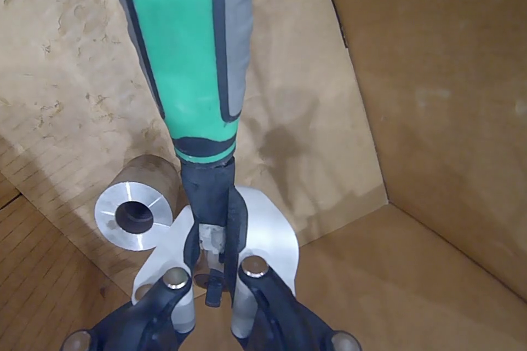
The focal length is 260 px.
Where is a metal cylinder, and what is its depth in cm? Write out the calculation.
Location: (135, 209)
Edge pixels: (110, 241), (173, 166)
Apparent size = sqrt((173 - 110)^2 + (241 - 166)^2) = 98 px
True size ≈ 5.9 cm
Depth = focal length * true size / apparent size = 260 * 5.9 / 98 = 15.7 cm
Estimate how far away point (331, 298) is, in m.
0.178
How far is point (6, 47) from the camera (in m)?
0.136
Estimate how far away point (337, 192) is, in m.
0.201
